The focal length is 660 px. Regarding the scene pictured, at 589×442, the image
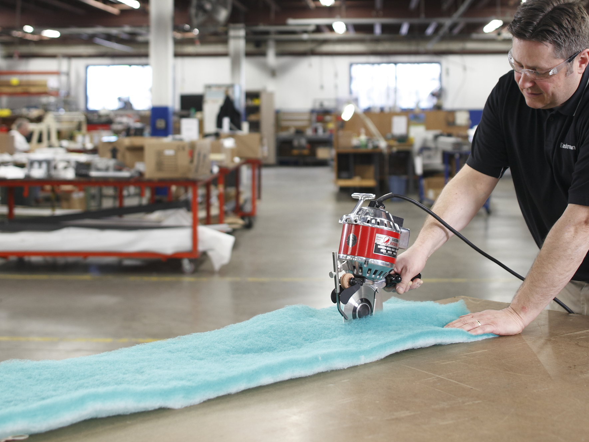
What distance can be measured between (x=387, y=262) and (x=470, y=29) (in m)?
16.8

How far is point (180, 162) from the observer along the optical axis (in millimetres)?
5312

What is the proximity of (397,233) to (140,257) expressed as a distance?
387cm

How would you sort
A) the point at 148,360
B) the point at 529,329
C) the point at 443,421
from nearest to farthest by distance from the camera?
the point at 443,421 → the point at 148,360 → the point at 529,329

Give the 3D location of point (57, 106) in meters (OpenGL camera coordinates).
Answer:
(-5.77, 2.78, -16.11)

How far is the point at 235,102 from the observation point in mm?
13287

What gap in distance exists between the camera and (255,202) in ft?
25.9

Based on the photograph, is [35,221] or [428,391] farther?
[35,221]

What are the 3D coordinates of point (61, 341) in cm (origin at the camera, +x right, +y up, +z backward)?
(-123, -63, -349)

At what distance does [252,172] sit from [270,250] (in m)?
1.79

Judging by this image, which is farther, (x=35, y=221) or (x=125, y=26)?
(x=125, y=26)

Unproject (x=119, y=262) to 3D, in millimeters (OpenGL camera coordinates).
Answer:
(-1475, -353, -5570)

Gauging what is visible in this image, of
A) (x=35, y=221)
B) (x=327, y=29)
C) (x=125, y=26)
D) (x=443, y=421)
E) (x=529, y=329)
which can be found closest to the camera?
(x=443, y=421)

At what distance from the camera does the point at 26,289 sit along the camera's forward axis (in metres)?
4.64

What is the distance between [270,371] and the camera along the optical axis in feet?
3.81

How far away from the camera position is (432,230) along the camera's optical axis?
1703 millimetres

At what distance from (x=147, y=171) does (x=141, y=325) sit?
1887 mm

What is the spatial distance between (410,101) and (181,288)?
559 inches

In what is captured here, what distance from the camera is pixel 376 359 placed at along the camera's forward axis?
1.31m

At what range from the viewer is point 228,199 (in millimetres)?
8631

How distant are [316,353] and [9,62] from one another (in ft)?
63.9

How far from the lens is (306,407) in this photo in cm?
107
